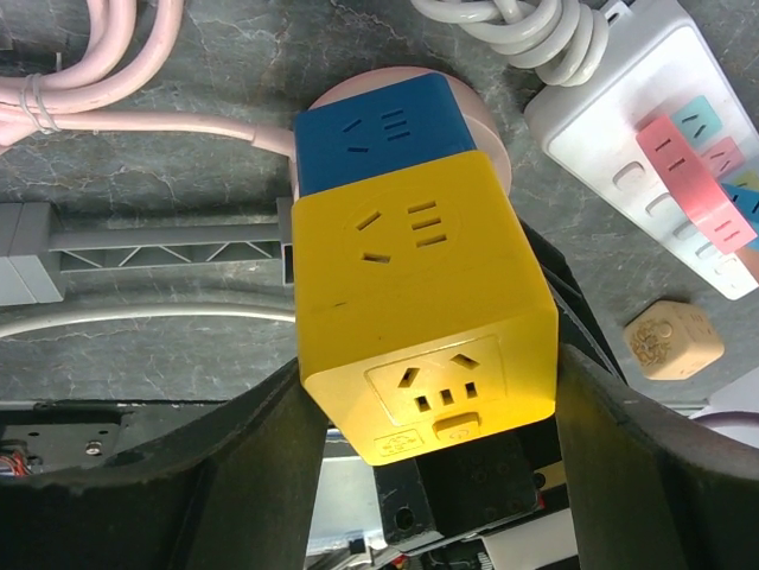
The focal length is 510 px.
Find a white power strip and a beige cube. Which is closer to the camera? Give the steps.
White power strip: pixel (601, 101), depth ≈ 22.2 cm
Beige cube: pixel (675, 340), depth ≈ 44.6 cm
Compare the depths: 22.2 < 44.6
Closer to the camera: white power strip
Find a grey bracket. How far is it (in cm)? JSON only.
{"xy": [10, 249], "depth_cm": 20.6}
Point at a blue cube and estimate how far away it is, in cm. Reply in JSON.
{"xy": [386, 132], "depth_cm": 16.6}
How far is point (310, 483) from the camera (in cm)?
11.6
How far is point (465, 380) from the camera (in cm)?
12.3
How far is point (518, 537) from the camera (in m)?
0.206
